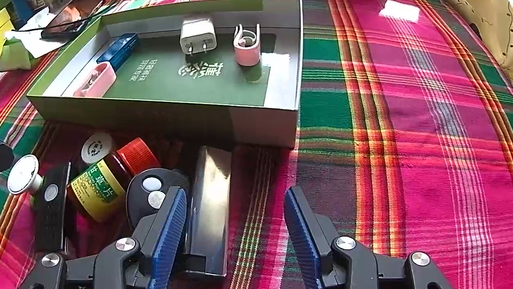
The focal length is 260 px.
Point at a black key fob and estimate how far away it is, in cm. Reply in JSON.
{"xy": [153, 189], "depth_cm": 12.6}
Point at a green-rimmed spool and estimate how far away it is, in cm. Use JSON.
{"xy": [23, 174], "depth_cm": 14.1}
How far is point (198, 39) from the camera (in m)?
0.231
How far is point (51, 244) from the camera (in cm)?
11.5
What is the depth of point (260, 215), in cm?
13.8
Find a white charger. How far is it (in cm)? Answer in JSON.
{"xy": [197, 36], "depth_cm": 22.8}
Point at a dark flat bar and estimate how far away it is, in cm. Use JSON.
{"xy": [210, 207], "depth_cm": 13.0}
